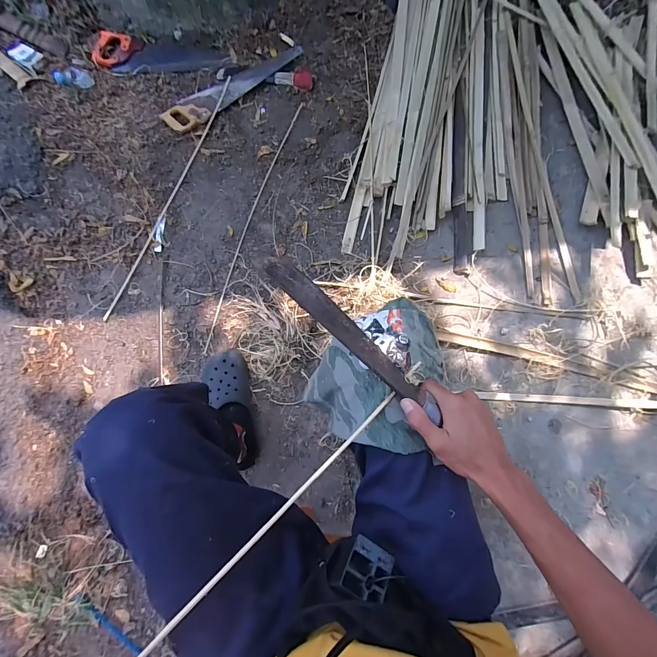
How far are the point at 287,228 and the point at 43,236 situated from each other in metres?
0.74

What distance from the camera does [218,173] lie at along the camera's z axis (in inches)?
43.56

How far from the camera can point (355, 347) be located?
1.340 ft

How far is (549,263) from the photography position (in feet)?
3.17

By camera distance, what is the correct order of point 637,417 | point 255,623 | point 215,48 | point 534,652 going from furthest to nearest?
point 215,48
point 637,417
point 534,652
point 255,623

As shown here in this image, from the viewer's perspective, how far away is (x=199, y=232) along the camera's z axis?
1042 millimetres

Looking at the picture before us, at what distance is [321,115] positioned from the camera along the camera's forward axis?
3.804 ft

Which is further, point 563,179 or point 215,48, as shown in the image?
point 215,48

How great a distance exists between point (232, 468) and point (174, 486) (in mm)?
101

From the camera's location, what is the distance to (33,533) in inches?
31.40

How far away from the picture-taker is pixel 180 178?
3.631 ft

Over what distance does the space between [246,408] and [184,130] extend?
0.95 metres

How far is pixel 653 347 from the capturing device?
86.9cm

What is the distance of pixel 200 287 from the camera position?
3.259 ft

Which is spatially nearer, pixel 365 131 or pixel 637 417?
pixel 637 417

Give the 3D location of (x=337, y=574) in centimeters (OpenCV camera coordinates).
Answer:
(1.0, 28.7, 39.6)

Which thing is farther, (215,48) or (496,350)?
(215,48)

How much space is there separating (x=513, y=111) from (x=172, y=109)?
1125 mm

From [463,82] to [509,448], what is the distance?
1.12 metres

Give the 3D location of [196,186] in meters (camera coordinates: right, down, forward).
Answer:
(-0.427, -0.460, 1.099)

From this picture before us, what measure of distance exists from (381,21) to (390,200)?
0.68m

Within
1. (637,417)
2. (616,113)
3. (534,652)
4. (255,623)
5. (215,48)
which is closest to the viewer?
(255,623)

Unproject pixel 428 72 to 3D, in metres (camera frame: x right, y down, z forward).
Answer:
(0.326, -0.831, 1.101)
